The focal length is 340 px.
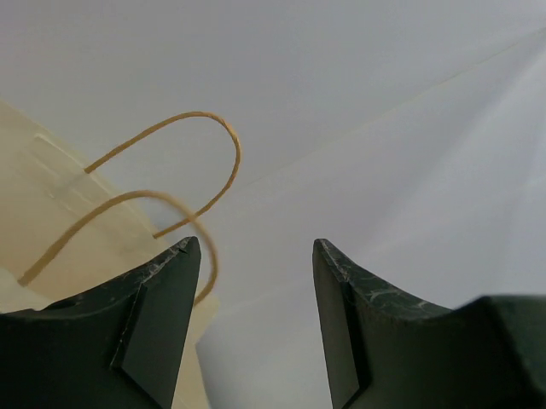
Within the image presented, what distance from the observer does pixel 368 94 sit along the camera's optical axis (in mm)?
616

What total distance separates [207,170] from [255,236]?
0.196 meters

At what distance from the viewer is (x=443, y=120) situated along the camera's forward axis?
2.131 feet

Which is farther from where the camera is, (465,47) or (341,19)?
(465,47)

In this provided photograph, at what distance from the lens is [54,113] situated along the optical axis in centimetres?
43.0

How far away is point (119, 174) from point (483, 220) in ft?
2.116

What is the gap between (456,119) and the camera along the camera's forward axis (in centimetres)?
64.2

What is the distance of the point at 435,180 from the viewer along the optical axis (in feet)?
2.127

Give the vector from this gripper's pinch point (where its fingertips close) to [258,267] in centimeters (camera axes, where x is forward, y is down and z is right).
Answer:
(59.8, 11.6, -1.4)

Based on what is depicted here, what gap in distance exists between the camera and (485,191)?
619 millimetres

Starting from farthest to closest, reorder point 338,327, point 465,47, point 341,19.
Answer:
point 465,47, point 341,19, point 338,327

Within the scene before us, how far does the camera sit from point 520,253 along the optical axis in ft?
1.956

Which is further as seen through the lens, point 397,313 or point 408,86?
point 408,86

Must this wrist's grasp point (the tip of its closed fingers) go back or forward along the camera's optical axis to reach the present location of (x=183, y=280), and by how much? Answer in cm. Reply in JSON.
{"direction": "back", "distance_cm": 2.7}

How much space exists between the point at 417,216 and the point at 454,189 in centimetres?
8.3

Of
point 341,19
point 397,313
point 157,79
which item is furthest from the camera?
point 341,19

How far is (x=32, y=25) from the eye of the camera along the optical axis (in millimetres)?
370

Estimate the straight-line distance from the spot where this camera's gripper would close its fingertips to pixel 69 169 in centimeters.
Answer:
17.6

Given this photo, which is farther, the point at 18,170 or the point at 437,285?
the point at 437,285

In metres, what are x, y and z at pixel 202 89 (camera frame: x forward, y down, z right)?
(0.495, -0.175, -0.095)

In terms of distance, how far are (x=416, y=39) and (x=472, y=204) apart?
1.038 ft

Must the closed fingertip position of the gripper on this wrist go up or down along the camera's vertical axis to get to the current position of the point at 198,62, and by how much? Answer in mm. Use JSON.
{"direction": "up", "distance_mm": 221}

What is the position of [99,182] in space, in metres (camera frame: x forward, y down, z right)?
(0.260, -0.020, -0.131)

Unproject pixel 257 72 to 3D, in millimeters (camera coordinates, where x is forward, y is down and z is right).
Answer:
(505, -206, -14)

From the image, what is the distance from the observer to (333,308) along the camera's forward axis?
102 millimetres

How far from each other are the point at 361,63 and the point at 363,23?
0.064 metres

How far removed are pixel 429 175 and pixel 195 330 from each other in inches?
21.43
